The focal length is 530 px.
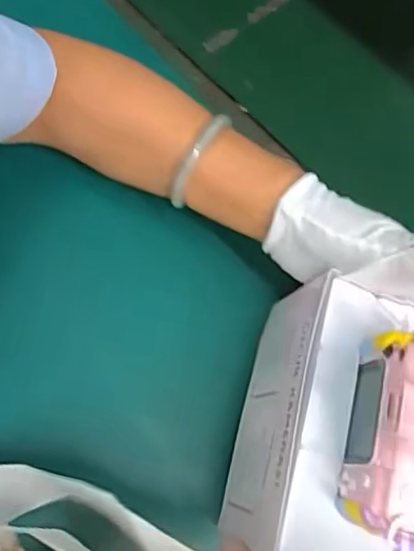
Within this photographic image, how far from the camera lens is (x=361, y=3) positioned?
53.7 cm

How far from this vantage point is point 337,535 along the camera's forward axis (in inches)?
11.26

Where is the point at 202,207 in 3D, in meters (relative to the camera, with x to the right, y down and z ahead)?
(-0.004, -0.048, 0.361)

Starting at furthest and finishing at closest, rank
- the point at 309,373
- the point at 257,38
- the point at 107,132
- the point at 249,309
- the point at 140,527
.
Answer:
the point at 257,38 → the point at 249,309 → the point at 107,132 → the point at 309,373 → the point at 140,527

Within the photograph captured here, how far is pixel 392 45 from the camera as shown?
0.54 metres

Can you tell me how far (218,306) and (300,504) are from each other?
0.16m

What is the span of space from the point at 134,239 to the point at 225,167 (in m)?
0.12

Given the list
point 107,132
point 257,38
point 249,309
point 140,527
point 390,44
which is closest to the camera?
point 140,527

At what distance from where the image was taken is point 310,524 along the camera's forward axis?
288 millimetres

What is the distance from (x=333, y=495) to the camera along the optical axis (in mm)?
292

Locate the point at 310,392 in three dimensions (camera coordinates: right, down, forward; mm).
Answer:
(52, 56, 304)

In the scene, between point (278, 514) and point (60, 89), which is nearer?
point (278, 514)

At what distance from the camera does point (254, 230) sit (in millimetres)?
353

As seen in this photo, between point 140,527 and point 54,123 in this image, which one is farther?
point 54,123

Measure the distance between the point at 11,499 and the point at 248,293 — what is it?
20.6cm

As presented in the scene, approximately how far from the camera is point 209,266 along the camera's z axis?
1.397 feet

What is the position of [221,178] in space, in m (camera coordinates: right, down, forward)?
(0.009, -0.063, 0.336)

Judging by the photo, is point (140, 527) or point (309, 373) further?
point (309, 373)

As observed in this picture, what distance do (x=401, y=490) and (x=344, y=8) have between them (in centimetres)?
46.9

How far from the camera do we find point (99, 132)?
1.119 ft

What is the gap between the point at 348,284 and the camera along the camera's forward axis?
0.32 m

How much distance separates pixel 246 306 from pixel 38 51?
0.790ft

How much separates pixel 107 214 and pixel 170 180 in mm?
82
